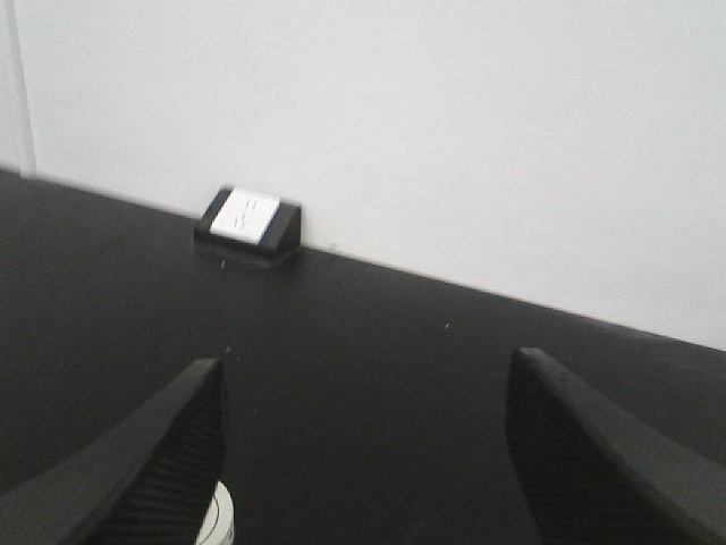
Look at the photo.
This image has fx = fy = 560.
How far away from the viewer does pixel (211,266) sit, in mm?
828 mm

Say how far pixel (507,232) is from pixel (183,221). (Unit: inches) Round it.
21 in

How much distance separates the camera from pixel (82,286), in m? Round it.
0.75 m

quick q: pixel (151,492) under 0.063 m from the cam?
nope

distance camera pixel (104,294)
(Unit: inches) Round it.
29 in

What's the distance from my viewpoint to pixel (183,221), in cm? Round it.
96 cm

